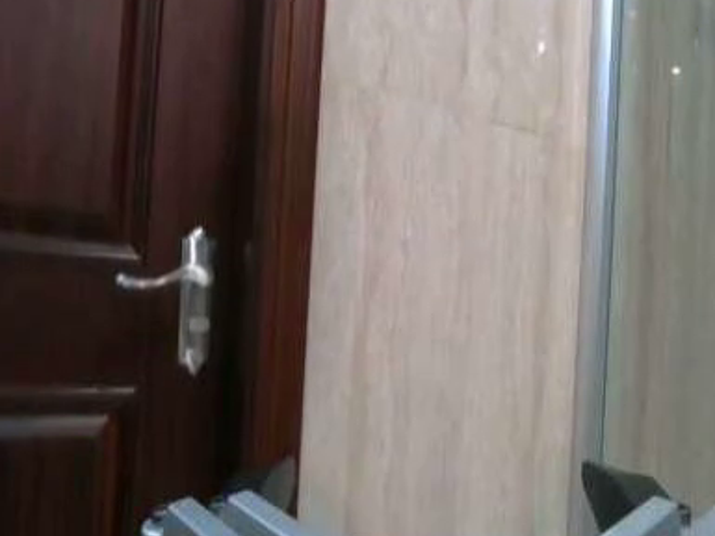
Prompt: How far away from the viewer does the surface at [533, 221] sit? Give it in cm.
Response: 95.2 cm

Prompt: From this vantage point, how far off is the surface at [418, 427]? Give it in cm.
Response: 86.8 cm

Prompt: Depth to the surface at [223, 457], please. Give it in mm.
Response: 817 mm

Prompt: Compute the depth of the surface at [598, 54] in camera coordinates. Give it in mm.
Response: 996 mm

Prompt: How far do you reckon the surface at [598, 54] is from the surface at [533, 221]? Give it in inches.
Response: 10.0 in

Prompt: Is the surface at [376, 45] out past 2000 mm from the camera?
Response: no

